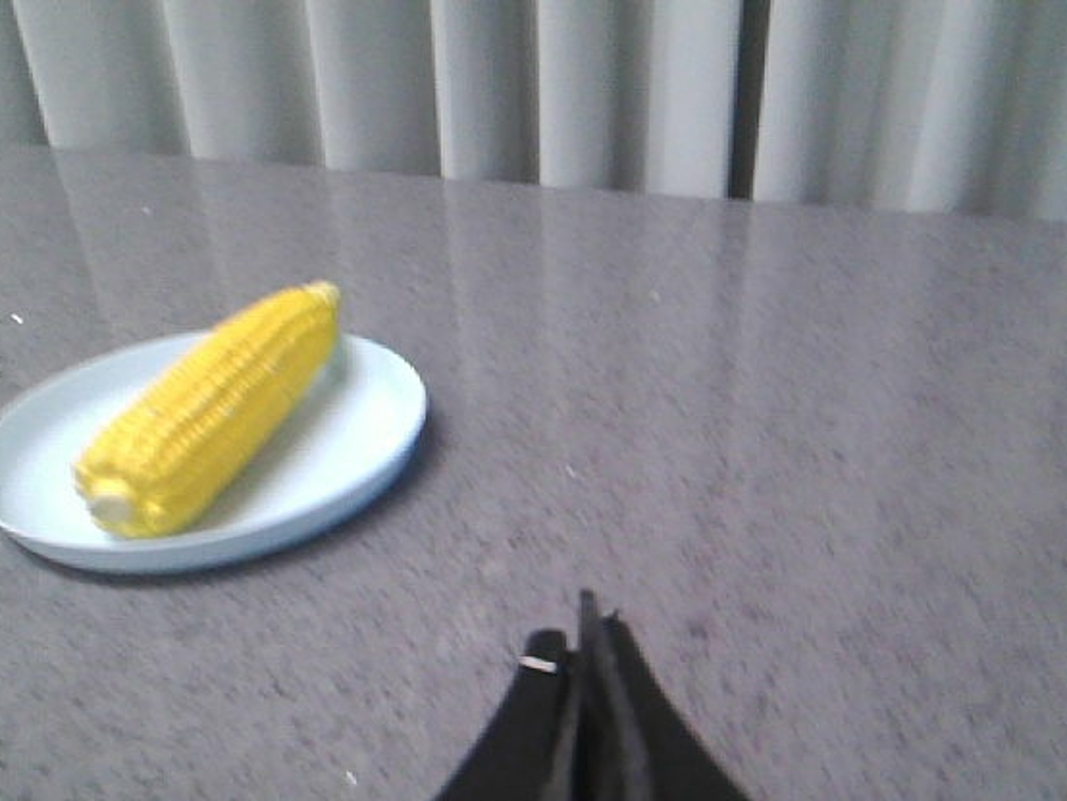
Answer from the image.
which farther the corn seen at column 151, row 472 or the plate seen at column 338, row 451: the plate
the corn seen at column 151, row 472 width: 4.8 cm
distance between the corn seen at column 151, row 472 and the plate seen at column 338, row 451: 8.9 cm
